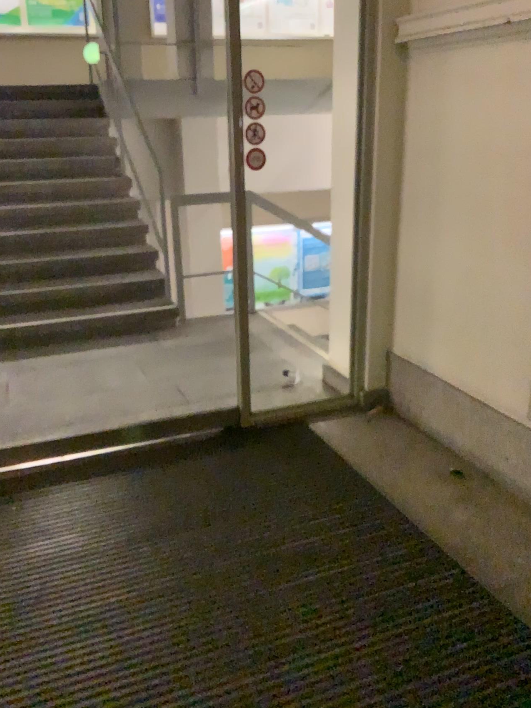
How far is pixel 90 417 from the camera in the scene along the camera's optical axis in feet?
11.4

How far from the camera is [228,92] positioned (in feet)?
9.25

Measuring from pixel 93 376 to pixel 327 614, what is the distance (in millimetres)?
2437

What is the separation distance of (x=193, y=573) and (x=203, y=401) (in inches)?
60.1

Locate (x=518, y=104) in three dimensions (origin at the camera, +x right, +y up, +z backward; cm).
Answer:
(90, 89, -237)

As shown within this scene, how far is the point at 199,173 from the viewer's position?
4.93 meters

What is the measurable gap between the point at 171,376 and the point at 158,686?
236 centimetres

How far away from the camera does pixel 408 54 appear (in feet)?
9.61

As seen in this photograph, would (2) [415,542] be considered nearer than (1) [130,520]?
Yes

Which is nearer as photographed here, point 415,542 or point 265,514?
point 415,542

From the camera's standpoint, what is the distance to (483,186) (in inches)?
102

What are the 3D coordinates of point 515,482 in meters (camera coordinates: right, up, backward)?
(0.98, -0.50, -2.65)

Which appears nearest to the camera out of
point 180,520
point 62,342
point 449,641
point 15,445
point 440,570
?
point 449,641

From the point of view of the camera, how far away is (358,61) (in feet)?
9.95

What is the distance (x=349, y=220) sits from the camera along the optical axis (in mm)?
3313

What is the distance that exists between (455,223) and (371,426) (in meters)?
1.09

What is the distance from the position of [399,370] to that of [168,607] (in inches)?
70.2

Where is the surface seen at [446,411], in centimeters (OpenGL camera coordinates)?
(82, -26, -307)

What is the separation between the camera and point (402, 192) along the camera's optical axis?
314 cm

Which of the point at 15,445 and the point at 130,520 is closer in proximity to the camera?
the point at 130,520

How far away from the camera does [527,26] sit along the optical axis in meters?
2.27

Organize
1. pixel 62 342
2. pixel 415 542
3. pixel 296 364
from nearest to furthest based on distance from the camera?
pixel 415 542
pixel 296 364
pixel 62 342

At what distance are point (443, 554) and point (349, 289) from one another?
149 cm
